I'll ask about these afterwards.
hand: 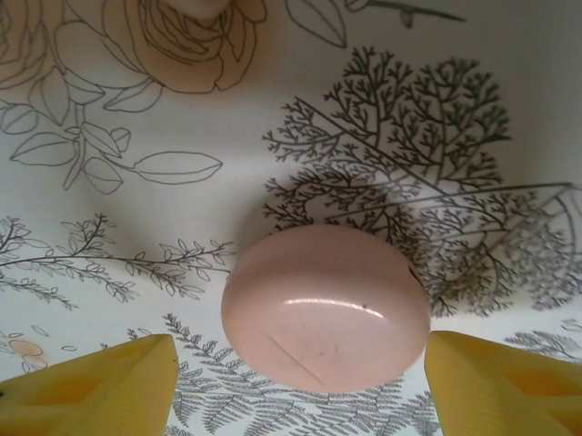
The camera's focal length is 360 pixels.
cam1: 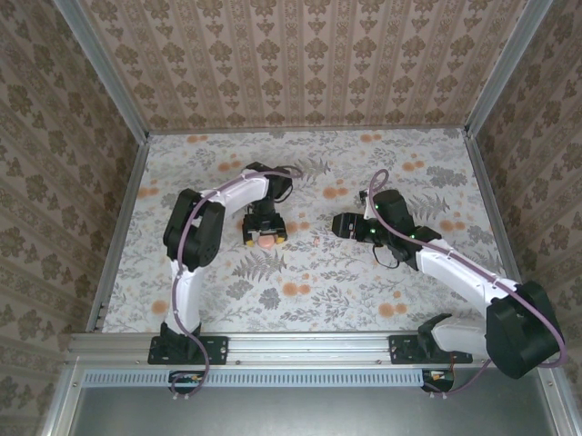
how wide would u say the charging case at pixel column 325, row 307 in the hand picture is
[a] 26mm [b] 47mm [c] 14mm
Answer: b
